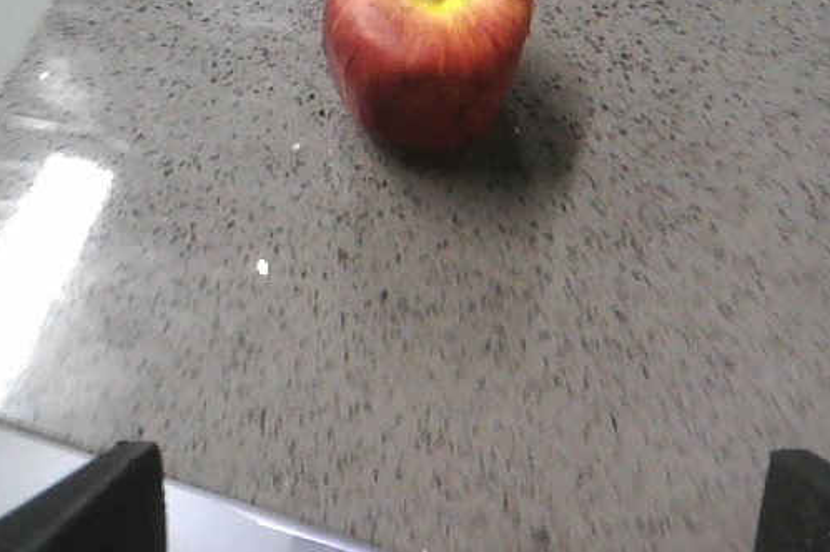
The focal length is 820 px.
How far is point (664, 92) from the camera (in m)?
0.30
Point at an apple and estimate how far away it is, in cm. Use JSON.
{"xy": [429, 2], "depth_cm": 23.6}
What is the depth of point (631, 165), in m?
0.29
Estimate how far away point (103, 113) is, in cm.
29.8
